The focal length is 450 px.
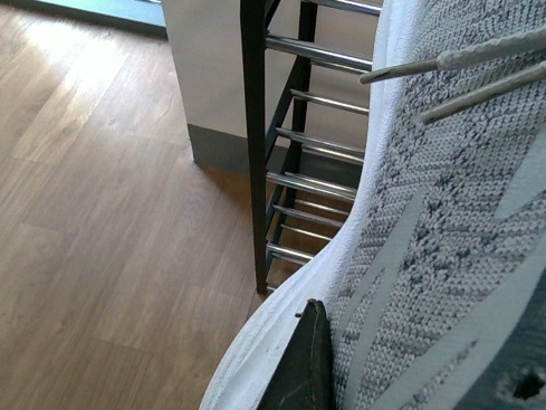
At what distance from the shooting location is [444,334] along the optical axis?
64 millimetres

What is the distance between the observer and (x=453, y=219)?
7.4 centimetres

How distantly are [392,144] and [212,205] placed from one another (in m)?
0.712

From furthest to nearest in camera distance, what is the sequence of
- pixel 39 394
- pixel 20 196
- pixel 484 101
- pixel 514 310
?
pixel 20 196 → pixel 39 394 → pixel 484 101 → pixel 514 310

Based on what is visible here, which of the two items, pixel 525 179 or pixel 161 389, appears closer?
pixel 525 179

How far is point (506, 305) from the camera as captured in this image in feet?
0.193

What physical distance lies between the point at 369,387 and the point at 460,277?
0.074 feet

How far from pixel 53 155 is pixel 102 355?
0.399 metres

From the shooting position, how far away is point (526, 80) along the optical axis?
73mm

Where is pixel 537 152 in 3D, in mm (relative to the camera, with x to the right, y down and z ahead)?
(42, -8, 68)

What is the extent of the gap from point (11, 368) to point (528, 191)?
2.430ft

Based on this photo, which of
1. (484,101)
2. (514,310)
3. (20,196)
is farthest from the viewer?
(20,196)

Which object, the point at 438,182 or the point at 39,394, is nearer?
the point at 438,182

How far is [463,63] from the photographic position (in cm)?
8.3

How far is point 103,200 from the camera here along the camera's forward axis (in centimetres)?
79.1

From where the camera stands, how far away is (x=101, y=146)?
0.857 m

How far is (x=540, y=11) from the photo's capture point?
8.1 centimetres

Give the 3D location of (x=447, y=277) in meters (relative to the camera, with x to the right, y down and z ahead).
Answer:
(0.028, 0.011, 0.069)

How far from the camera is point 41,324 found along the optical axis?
26.34 inches

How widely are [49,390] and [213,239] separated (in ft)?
1.059

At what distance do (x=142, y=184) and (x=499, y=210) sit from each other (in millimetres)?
794

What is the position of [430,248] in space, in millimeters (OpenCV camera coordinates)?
(27, 7, 75)

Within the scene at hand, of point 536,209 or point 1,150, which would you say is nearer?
point 536,209
